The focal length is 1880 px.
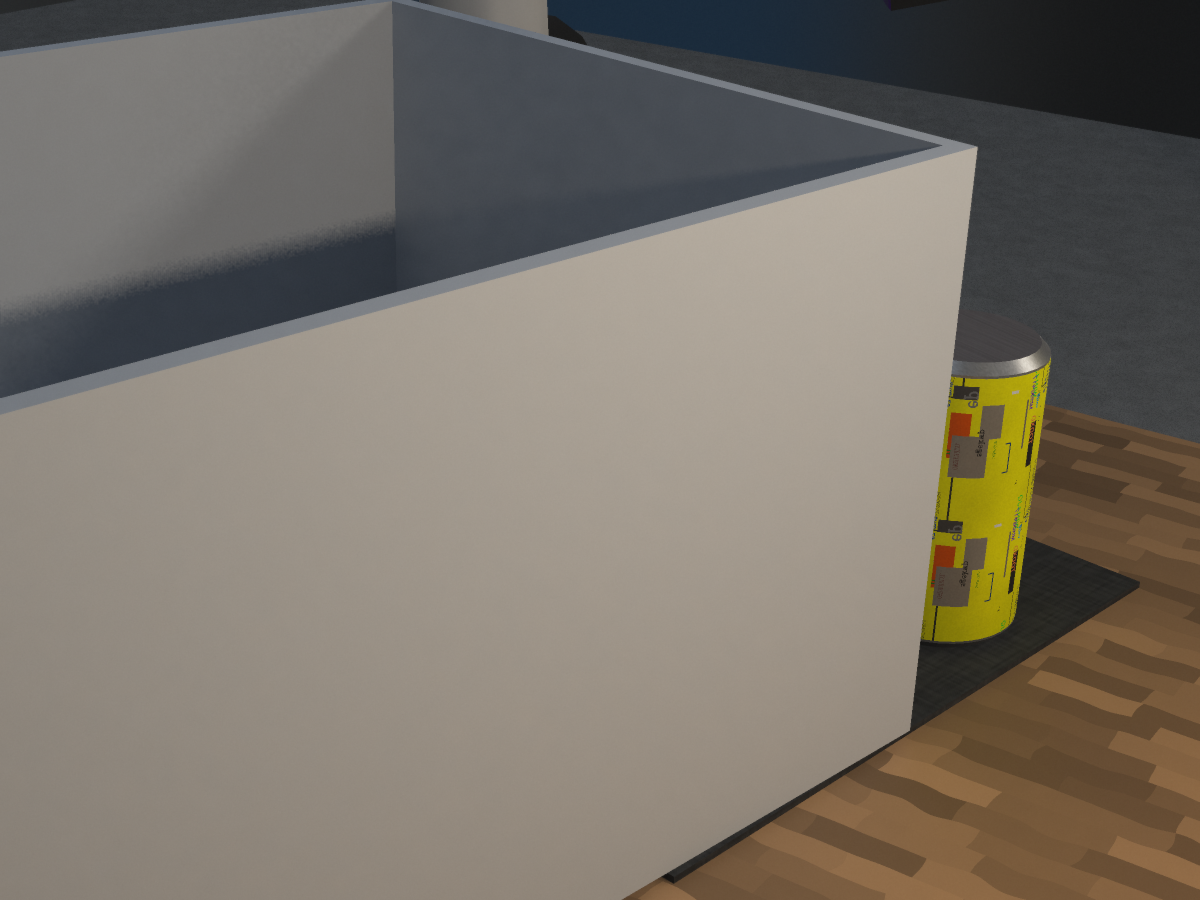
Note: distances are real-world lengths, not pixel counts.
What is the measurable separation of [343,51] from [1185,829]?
445 millimetres

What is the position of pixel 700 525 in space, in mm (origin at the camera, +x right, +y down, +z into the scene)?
(30, 23, 561)

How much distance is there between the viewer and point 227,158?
752 mm

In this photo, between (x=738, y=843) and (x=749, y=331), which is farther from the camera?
(x=738, y=843)

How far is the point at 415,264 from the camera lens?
821 millimetres

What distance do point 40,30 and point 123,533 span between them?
18.944 feet

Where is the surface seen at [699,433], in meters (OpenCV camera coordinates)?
(0.029, -0.005, 0.547)

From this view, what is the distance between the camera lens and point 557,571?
0.522m

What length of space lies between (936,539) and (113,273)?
336 millimetres

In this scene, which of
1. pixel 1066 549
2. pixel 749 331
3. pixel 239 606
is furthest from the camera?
pixel 1066 549

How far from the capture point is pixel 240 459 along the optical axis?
1.414 feet

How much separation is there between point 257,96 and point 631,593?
1.021 feet

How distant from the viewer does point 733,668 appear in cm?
59.8

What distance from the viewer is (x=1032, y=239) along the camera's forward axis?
4.168 meters

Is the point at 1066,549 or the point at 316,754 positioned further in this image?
the point at 1066,549

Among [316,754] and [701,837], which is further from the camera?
[701,837]

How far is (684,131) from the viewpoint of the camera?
681mm

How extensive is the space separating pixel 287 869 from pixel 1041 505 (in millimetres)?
490

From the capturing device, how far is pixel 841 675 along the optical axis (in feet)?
2.115

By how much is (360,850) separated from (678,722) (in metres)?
0.124

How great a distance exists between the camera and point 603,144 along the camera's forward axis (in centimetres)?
71.4

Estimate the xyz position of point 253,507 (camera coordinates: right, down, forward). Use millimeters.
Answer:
(-81, 13, 438)

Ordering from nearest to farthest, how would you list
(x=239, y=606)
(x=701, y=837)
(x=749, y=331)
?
(x=239, y=606)
(x=749, y=331)
(x=701, y=837)
